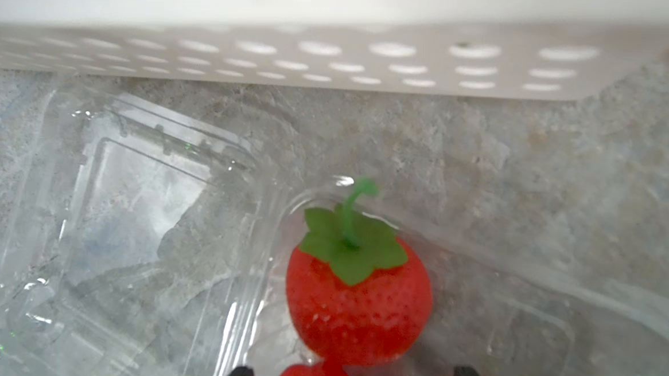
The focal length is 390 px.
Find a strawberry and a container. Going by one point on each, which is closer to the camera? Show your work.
Strawberry: at (359, 295), depth ≈ 10.3 cm
Container: at (137, 300), depth ≈ 15.9 cm
Comparison: 10.3 < 15.9
Closer: strawberry
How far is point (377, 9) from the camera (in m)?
0.048
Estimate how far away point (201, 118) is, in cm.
15.3
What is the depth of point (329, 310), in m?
0.104
